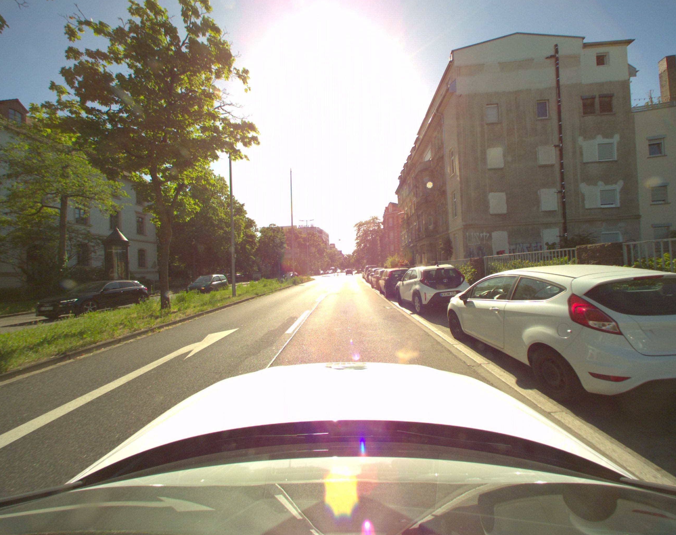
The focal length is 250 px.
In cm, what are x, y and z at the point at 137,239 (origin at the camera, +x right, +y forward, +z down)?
(-2523, 3241, -351)

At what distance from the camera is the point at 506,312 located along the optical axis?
11.7 ft

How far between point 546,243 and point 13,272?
41986 millimetres

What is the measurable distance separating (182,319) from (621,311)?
933 cm

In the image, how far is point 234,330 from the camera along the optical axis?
6623 mm

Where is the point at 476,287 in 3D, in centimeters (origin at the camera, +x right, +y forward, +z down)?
(254, 463, 35)

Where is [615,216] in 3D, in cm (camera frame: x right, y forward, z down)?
(2176, 1946, -396)

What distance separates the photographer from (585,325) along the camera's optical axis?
2536 mm

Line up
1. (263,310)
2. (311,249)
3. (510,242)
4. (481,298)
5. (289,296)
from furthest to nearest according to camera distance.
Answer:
1. (311,249)
2. (510,242)
3. (289,296)
4. (263,310)
5. (481,298)

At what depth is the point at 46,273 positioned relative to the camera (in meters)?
18.9

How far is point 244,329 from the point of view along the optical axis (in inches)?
265

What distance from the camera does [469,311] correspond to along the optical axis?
4.63m

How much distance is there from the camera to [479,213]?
20.2 meters

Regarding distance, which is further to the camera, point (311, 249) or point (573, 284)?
point (311, 249)

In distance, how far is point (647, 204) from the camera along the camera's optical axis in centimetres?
1921

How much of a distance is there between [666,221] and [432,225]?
1717 centimetres

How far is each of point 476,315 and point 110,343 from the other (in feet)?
23.9

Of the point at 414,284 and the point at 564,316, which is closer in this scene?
the point at 564,316

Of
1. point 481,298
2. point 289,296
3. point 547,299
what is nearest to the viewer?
point 547,299

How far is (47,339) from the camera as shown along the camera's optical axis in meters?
5.20

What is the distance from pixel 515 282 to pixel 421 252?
28163mm

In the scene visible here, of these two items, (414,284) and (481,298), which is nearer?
(481,298)

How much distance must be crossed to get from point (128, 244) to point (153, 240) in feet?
56.4
